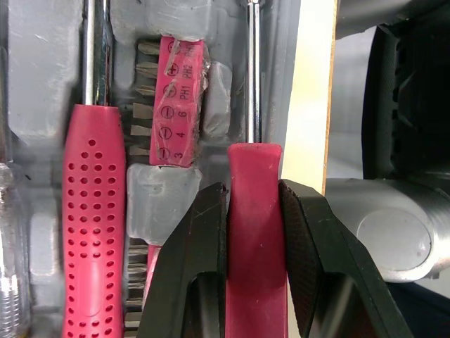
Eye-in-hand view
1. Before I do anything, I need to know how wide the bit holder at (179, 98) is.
0.7 in
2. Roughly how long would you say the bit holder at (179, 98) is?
1.8 in
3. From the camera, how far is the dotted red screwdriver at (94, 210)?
3.8 in
